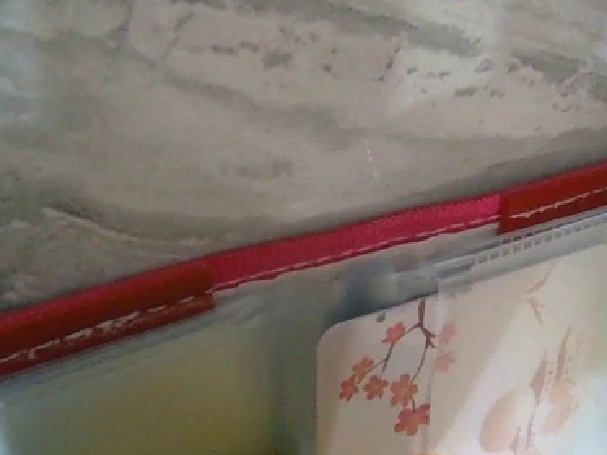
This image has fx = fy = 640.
Using depth, how far is the point at 373,104 from the point at 596,73? Round it. Reply in plain English.
Answer:
The 3D distance between the point at 373,104 and the point at 596,73 comes to 0.04 m.
Please tell me the depth of the point at 419,268 as seen from the camera. Round it. Reply in plain English.
Answer:
The depth of the point at 419,268 is 0.09 m.
Let me know the depth of the point at 467,233. Round it. Reply in plain English.
Answer:
The point at 467,233 appears at a camera distance of 0.09 m.
What is the Euclidean distance between the point at 467,233 and the point at 52,395? Round it. Reply in plain English.
Answer:
The distance from the point at 467,233 to the point at 52,395 is 0.06 m.
Tell me which of the point at 179,150 and the point at 596,73 is more distant from the lens. Reply in plain English.
Answer:
Of the point at 179,150 and the point at 596,73, the camera is farther from the point at 596,73.
